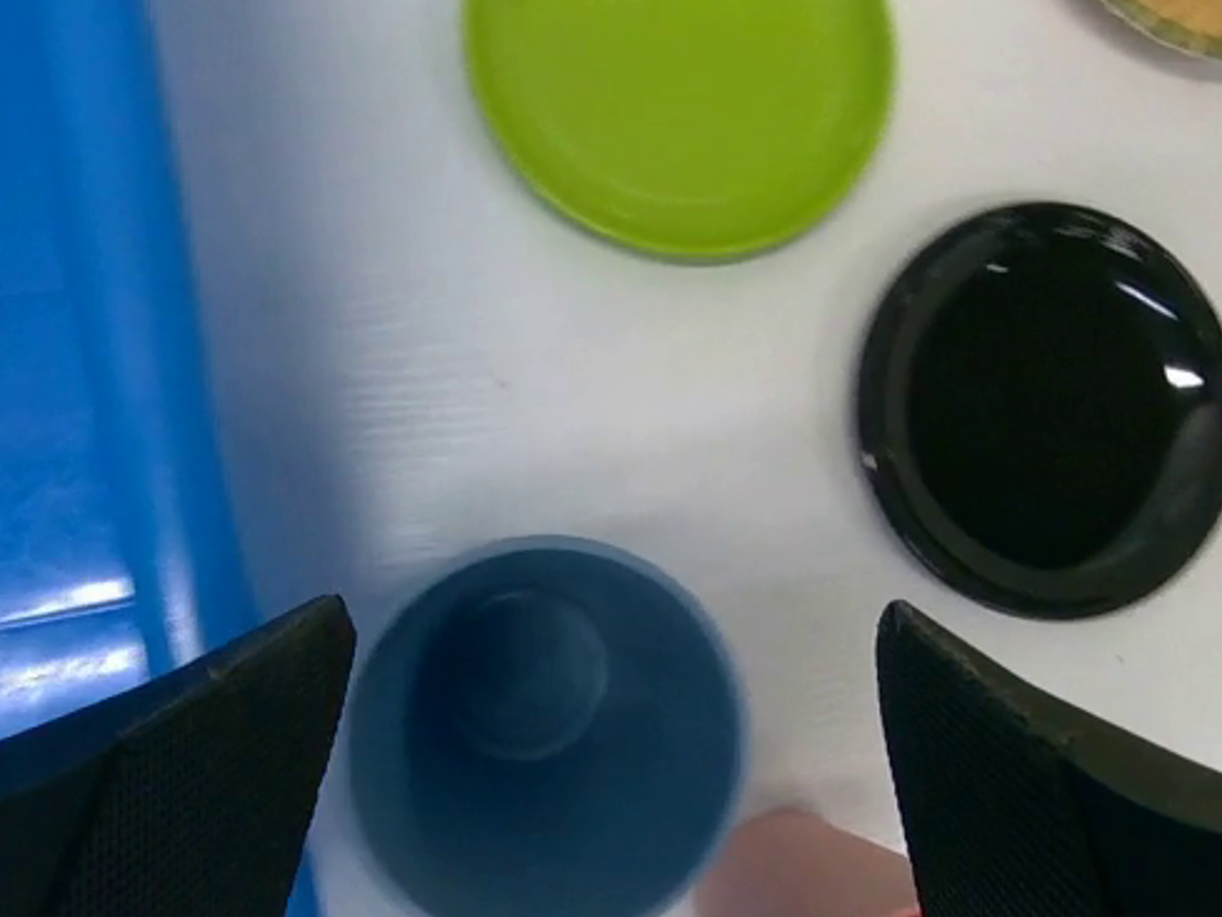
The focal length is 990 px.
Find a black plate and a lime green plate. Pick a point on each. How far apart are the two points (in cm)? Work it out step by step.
Black plate: pixel (1050, 383), depth ≈ 35.6 cm
Lime green plate: pixel (683, 58), depth ≈ 34.2 cm
Difference across the image ≈ 17.5 cm
Depth difference = 35.6 - 34.2 = 1.4 cm
Distance = √(difference across the image² + depth difference²) = √(17.5² + 1.4²) = 17.6 cm
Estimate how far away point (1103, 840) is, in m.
0.074
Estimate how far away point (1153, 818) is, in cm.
7.0
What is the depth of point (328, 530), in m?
0.319
